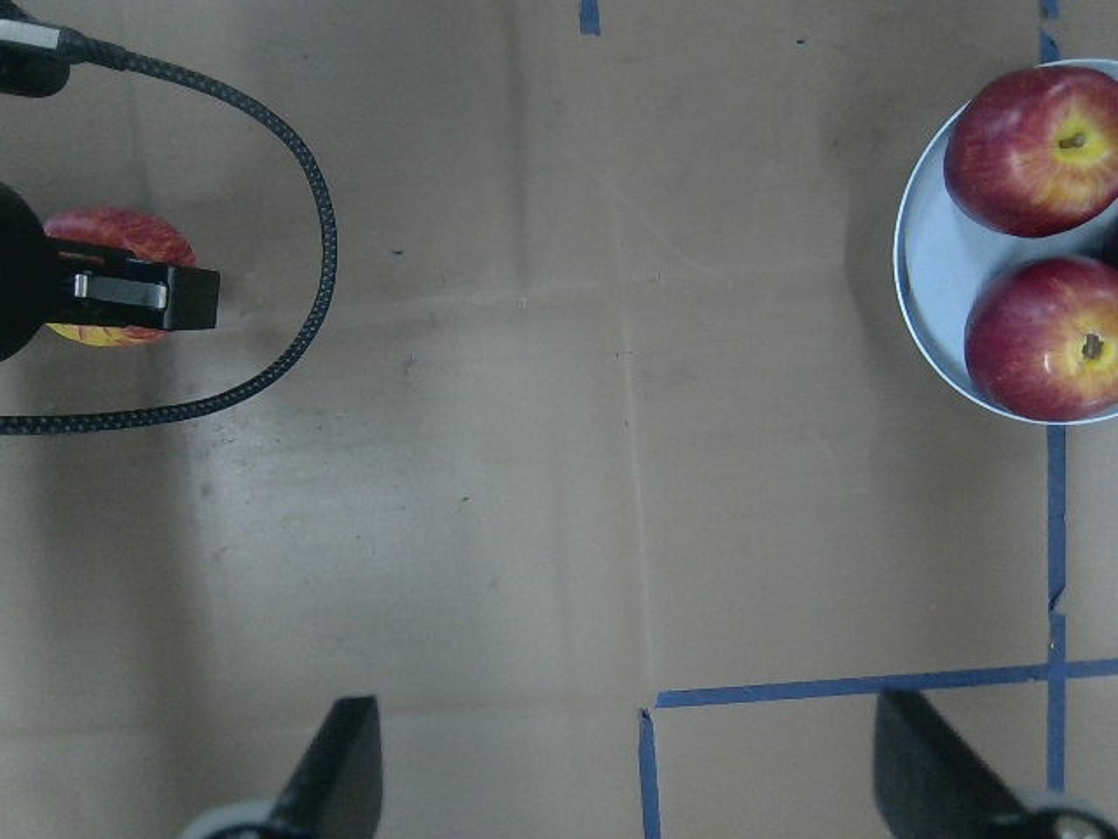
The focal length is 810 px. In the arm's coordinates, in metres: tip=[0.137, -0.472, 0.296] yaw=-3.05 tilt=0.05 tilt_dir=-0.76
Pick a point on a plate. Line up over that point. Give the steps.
Plate: at (949, 257)
Going straight down, the gripper lands at: (604, 486)
Error right in the picture ≈ 0.184 m
Error up in the picture ≈ 0.121 m
Picture right, in the arm's axes = (cos(yaw), sin(yaw)) = (cos(-3.05), sin(-3.05)) = (-0.996, -0.091)
Picture up, in the arm's axes = (-sin(yaw), cos(yaw)) = (0.091, -0.996)
Move = error right × picture right + error up × picture up = 0.184 × (-0.996, -0.091) + 0.121 × (0.091, -0.996) = (-0.172, -0.137) m
Goal = tip + move = (0.137, -0.472) + (-0.172, -0.137) = (-0.035, -0.609) m
Distance to move = √((-0.172)² + (-0.137)²) = 0.220 m
Lined up already (within 0.02 m)? 0.220 ≥ 0.02, so no
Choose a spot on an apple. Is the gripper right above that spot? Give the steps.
Apple: at (1031, 161)
Going straight down, the gripper lands at: (604, 486)
Error right in the picture ≈ 0.192 m
Error up in the picture ≈ 0.154 m
Picture right, in the arm's axes = (cos(yaw), sin(yaw)) = (cos(-3.05), sin(-3.05)) = (-0.996, -0.091)
Picture up, in the arm's axes = (-sin(yaw), cos(yaw)) = (0.091, -0.996)
Move = error right × picture right + error up × picture up = 0.192 × (-0.996, -0.091) + 0.154 × (0.091, -0.996) = (-0.177, -0.171) m
Goal = tip + move = (0.137, -0.472) + (-0.177, -0.171) = (-0.040, -0.643) m
Distance to move = √((-0.177)² + (-0.171)²) = 0.246 m
Lined up (within 0.02 m)? 0.246 ≥ 0.02, so no
